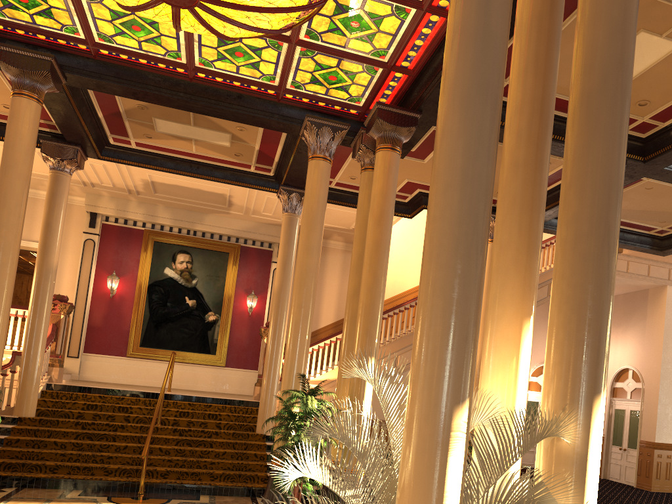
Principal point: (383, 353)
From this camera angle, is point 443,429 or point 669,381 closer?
point 443,429

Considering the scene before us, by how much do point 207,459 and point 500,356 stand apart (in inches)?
298

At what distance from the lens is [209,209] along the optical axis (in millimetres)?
15066

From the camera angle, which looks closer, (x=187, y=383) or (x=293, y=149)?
(x=293, y=149)

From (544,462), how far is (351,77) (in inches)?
254

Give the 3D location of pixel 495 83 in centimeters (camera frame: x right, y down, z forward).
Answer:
(59, -144, 304)

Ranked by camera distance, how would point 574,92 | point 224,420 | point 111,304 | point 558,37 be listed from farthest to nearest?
point 111,304 > point 224,420 > point 558,37 > point 574,92

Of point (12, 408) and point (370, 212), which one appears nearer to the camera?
point (370, 212)

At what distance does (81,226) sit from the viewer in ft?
49.6

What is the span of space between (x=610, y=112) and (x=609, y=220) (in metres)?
0.62

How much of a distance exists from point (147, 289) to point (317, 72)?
9.54m

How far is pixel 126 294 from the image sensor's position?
49.8ft

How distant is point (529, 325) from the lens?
4.00 meters

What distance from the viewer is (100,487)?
29.6 feet

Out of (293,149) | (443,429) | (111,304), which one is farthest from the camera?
(111,304)

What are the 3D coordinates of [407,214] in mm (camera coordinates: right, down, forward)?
(543, -3097, 12735)

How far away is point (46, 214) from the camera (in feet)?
33.8

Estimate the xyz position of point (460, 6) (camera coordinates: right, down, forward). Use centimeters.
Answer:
(40, -188, 309)

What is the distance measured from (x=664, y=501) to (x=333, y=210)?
10929 millimetres

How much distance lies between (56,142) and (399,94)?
6.49m

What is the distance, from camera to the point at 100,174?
13.1 meters

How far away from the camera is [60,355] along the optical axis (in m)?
11.5

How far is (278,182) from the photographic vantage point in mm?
11867
